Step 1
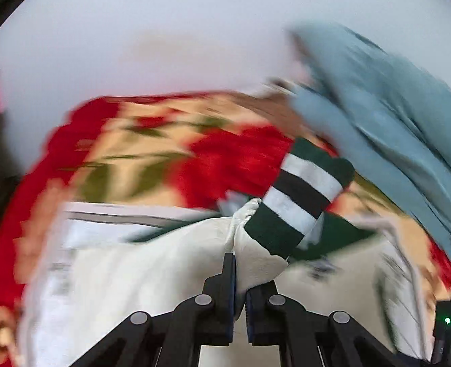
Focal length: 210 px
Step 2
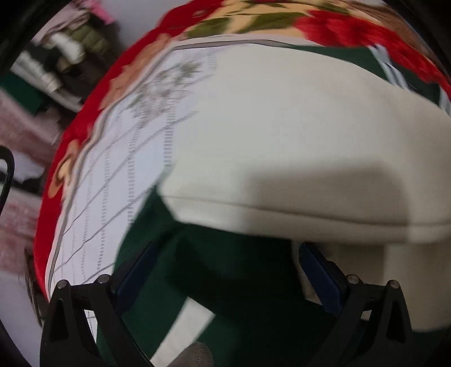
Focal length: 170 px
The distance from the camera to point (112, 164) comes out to 0.182 m.
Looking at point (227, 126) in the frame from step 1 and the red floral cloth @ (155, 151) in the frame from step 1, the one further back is point (227, 126) in the frame from step 1.
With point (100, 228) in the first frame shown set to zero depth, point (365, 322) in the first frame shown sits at -0.130 m.
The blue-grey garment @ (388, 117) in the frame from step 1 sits 0.433 m from the camera.
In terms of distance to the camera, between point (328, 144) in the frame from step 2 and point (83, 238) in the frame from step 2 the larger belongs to point (83, 238) in the frame from step 2.
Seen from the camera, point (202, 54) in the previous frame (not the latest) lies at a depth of 0.744 m.
